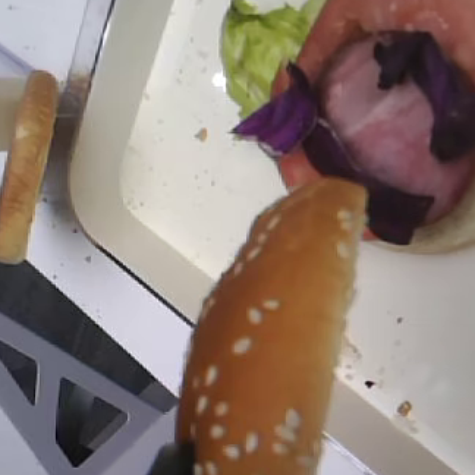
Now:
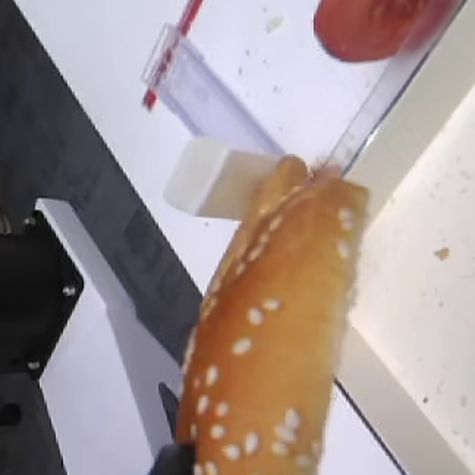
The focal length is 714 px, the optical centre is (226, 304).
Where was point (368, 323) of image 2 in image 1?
[157, 219]
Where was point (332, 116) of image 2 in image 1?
[71, 25]
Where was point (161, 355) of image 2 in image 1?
out of view
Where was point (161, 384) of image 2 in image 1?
out of view
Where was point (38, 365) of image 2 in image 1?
out of view
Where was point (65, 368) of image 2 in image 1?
out of view
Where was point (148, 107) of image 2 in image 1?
out of view
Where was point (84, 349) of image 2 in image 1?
out of view
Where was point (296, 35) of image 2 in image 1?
out of view
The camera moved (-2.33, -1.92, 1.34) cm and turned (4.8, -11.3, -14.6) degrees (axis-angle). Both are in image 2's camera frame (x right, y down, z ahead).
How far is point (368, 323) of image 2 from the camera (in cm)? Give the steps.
Same point in image 1: (157, 219)
Lens distortion: small
With the camera's turn undone = (157, 219) rotated by (-4.8, 11.3, 14.6) degrees = (313, 282)
Disparity in x = 313 − 368 = -55 px
Pixels from centre = 313 − 226 = 87 px
Depth = (focal length × move right − pixels from centre × move ahead) / disparity = (714 × (-2.33) − 87 × 1.34) / (-55) = (-1663.62 − 116.58) / (-55) = -1780.2 / (-55) = 32.4 cm
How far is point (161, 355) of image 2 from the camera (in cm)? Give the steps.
Same point in image 1: out of view, so can't triangulate
Depth ≈ 47.8 cm
